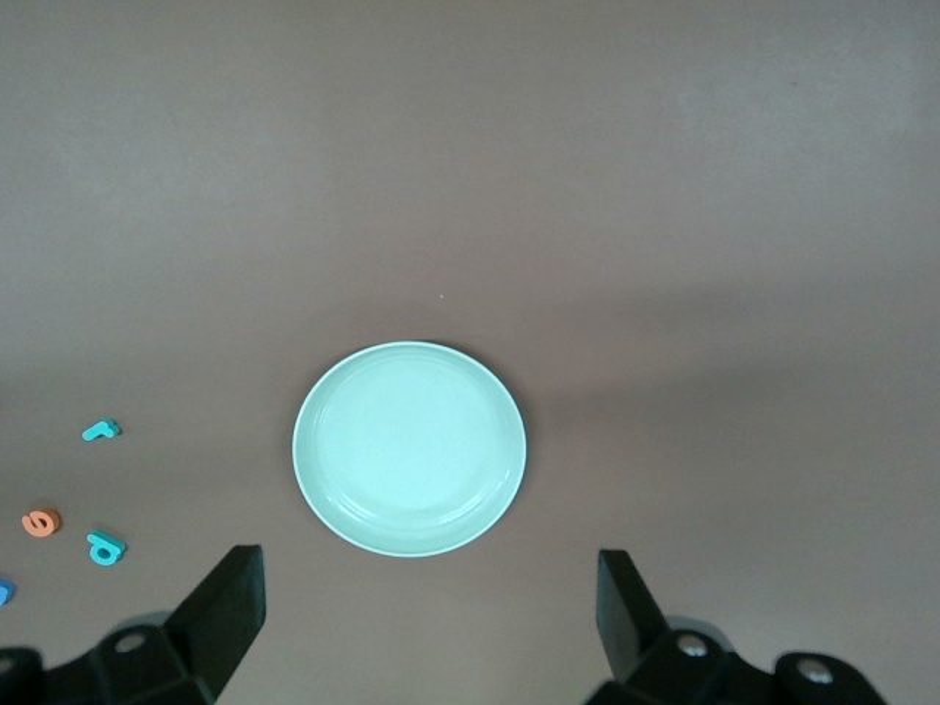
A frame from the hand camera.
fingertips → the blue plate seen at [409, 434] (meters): 0.34
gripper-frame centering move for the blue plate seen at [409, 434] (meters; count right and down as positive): -0.04, 0.05
